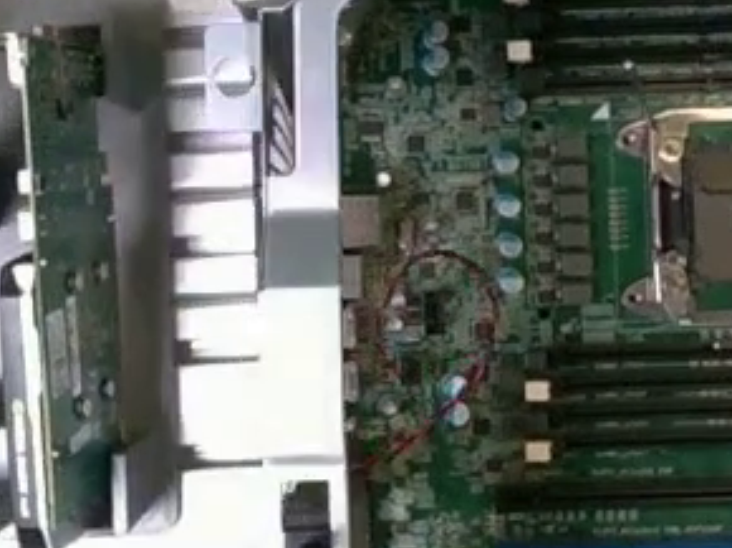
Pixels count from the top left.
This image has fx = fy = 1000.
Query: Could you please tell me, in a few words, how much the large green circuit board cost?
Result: Sorry, I can't tell.
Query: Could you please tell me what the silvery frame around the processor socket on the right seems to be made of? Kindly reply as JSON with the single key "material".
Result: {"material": "metal"}
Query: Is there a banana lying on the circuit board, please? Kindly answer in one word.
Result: No
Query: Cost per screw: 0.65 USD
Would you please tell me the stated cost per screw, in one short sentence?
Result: The stated cost per screw is 0.65 USD.
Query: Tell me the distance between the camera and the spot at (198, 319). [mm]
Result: 377 millimetres.
